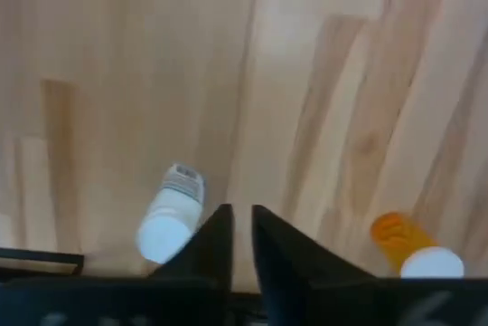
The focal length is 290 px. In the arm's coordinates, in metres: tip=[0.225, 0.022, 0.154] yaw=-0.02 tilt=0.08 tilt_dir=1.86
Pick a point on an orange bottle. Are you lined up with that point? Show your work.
Orange bottle: at (413, 244)
Spot straight below the gripper: (232, 140)
Error right in the picture ≈ 0.152 m
Error up in the picture ≈ -0.080 m
Picture right, in the arm's axes = (cos(yaw), sin(yaw)) = (cos(-0.02), sin(-0.02)) = (1.000, -0.020)
Picture up, in the arm's axes = (-sin(yaw), cos(yaw)) = (0.020, 1.000)
Move = error right × picture right + error up × picture up = 0.152 × (1.000, -0.020) + (-0.080) × (0.020, 1.000) = (0.150, -0.083) m
New position = tip + move = (0.225, 0.022) + (0.150, -0.083) = (0.375, -0.061) m
Distance to move = √(0.150² + (-0.083)²) = 0.171 m
Lined up (within 0.02 m)? 0.171 ≥ 0.02, so no
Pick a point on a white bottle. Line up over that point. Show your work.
White bottle: at (170, 213)
Spot straight below the gripper: (232, 140)
Error right in the picture ≈ -0.043 m
Error up in the picture ≈ -0.037 m
Picture right, in the arm's axes = (cos(yaw), sin(yaw)) = (cos(-0.02), sin(-0.02)) = (1.000, -0.020)
Picture up, in the arm's axes = (-sin(yaw), cos(yaw)) = (0.020, 1.000)
Move = error right × picture right + error up × picture up = -0.043 × (1.000, -0.020) + (-0.037) × (0.020, 1.000) = (-0.044, -0.036) m
New position = tip + move = (0.225, 0.022) + (-0.044, -0.036) = (0.181, -0.014) m
Distance to move = √((-0.044)² + (-0.036)²) = 0.057 m
Lined up already (within 0.02 m)? 0.057 ≥ 0.02, so no
